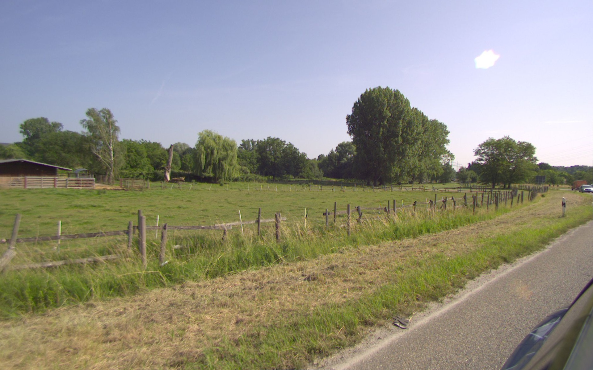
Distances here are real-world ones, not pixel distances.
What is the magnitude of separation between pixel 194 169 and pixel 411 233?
70060 mm

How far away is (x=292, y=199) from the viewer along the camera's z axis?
43533 millimetres

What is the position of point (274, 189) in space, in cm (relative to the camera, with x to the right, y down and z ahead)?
(-375, 161, 6485)

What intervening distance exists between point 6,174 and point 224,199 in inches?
1264

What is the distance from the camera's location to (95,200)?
33.8 metres

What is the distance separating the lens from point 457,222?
46.8 feet

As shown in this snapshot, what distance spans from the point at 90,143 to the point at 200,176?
26.6 m

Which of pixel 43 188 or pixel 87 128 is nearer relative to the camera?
pixel 43 188

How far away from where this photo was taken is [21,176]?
39790 millimetres

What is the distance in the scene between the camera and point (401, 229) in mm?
11243

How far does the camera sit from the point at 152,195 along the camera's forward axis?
41.6m

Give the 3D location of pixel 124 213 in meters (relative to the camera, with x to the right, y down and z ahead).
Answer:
(-12.91, 2.33, 23.49)

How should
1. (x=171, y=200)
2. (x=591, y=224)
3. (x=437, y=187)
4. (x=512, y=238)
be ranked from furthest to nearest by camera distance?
(x=437, y=187) > (x=171, y=200) > (x=591, y=224) > (x=512, y=238)

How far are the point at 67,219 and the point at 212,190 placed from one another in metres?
35.0

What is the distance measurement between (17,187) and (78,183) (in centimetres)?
678

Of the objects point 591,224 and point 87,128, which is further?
point 87,128

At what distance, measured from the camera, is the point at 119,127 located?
61543 mm

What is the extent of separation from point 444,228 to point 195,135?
6814cm

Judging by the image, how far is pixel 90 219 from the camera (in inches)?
778

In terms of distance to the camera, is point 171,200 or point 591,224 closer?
point 591,224

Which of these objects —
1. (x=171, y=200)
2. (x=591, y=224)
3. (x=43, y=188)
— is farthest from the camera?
(x=43, y=188)

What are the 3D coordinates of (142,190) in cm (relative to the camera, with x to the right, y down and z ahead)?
(-2298, 132, 4691)

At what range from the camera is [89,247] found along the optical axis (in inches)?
456
